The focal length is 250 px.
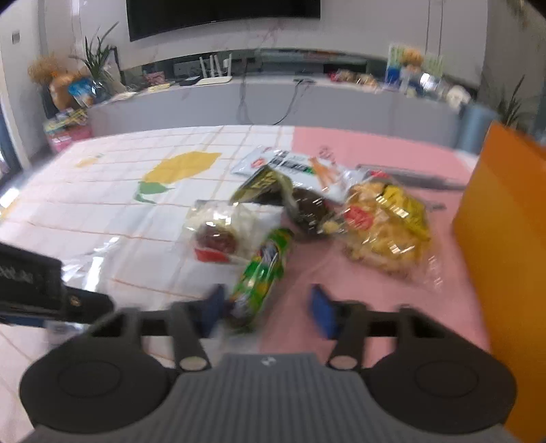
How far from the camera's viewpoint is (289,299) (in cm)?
16.5

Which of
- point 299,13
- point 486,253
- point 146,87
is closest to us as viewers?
point 486,253

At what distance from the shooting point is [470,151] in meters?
1.050

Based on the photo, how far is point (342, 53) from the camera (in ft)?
4.048

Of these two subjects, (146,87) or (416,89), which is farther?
(146,87)

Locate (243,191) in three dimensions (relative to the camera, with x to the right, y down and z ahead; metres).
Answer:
(-0.018, -0.027, 0.176)

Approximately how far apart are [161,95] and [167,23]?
49.9 cm

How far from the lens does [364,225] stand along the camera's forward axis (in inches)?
6.83

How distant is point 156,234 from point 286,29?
1.530m

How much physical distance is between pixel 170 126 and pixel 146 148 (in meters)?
1.238

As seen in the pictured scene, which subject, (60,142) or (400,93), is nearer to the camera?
(400,93)

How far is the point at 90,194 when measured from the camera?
10.61 inches

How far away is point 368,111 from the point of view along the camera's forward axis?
121.5 cm

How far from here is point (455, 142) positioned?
1.198 m

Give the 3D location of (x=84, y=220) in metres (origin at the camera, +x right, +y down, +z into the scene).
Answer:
(-0.208, -0.010, 0.231)

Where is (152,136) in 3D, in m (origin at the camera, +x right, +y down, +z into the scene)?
(-0.208, -0.167, 0.400)

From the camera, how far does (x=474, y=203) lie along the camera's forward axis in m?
0.166

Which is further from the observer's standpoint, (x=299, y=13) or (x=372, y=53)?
(x=372, y=53)

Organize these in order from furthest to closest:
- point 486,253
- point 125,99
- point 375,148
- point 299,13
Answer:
point 125,99 → point 299,13 → point 375,148 → point 486,253

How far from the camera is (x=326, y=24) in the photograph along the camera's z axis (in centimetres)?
110.0

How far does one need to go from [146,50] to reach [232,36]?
2.049ft

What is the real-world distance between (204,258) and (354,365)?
0.141 m

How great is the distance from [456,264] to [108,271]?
29.6cm
